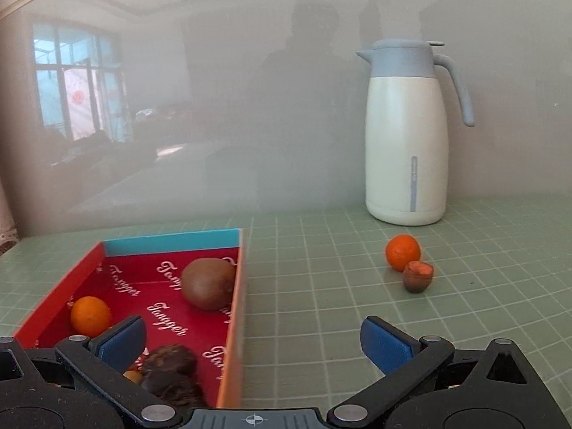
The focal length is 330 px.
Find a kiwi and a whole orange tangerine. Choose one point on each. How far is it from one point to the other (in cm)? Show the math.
Kiwi: pixel (207, 277), depth ≈ 28.7 cm
Whole orange tangerine: pixel (402, 250), depth ≈ 31.2 cm
Offset in the image plane ≈ 19.5 cm
Depth offset = 31.2 - 28.7 = 2.5 cm
Distance = √(offset in the image plane² + depth offset²) = √(19.5² + 2.5²) = 19.7 cm
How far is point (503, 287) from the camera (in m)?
0.263
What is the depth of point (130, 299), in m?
0.332
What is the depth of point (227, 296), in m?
0.287
